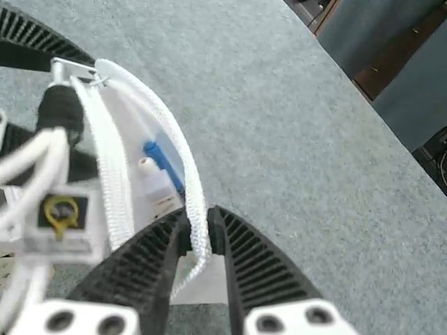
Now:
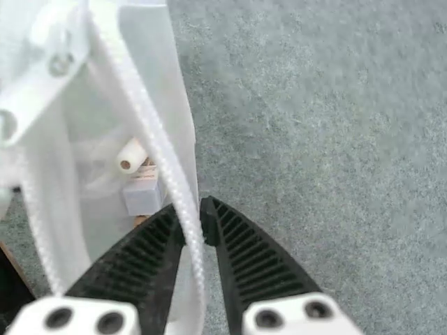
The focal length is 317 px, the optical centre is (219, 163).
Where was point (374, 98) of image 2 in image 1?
[335, 213]
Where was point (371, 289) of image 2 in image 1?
out of view
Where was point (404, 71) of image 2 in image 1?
[355, 192]
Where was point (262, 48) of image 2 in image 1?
[246, 178]
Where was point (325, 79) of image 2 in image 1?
[296, 200]
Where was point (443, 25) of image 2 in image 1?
[378, 158]
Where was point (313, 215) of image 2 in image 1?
hidden
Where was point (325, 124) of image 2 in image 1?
[301, 235]
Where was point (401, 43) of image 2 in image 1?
[349, 172]
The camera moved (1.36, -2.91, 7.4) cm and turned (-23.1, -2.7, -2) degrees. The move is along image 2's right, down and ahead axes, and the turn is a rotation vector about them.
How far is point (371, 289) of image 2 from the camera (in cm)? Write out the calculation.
Match in image 1: out of view, so can't triangulate
Estimated depth ≈ 33.0 cm
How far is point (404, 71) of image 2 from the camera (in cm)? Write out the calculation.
Match in image 1: (355, 192)
Lens distortion: small
Without the rotation = (355, 192) rotated by (23.1, 2.7, 2) degrees = (381, 65)
Shift in x = 381 − 404 = -23 px
Pixels from centre = 381 − 219 = 162 px
Depth = (focal length × move right − pixels from centre × move ahead) / shift = (317 × 1.36 − 162 × 7.4) / (-23) = (431.12 − 1198.8) / (-23) = -767.68 / (-23) = 33.4 cm
